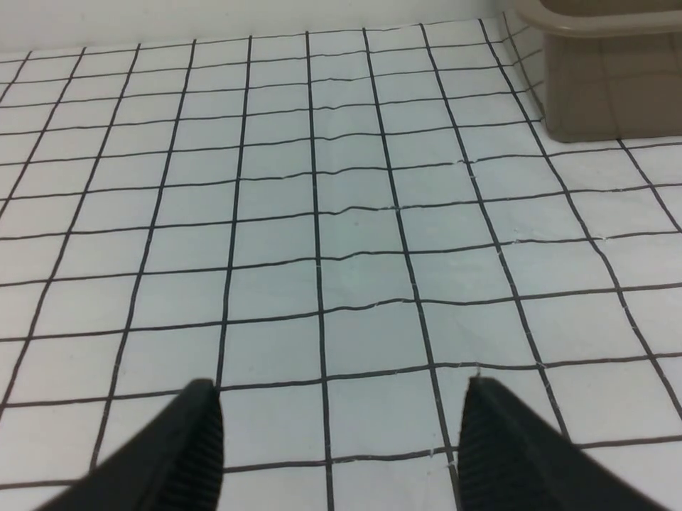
Checking: how far is the box at x=652, y=92 from my camera right now? Round it.
=> 38 centimeters
Is the spot at x=666, y=124 less than 55 centimeters from the camera? Answer yes or no.
=> yes
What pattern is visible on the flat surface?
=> A grid of dark lines
Nearer to camera: the spot at x=518, y=212, or the spot at x=415, y=55?
=> the spot at x=518, y=212
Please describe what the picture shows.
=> The picture shows two dark gripper fingers above a white surface marked with a black grid, with part of a brownish container visible in the upper right corner.
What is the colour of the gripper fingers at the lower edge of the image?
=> Black
Please report the distance between the lens and the spot at x=136, y=157. Round it.
=> 43 centimeters
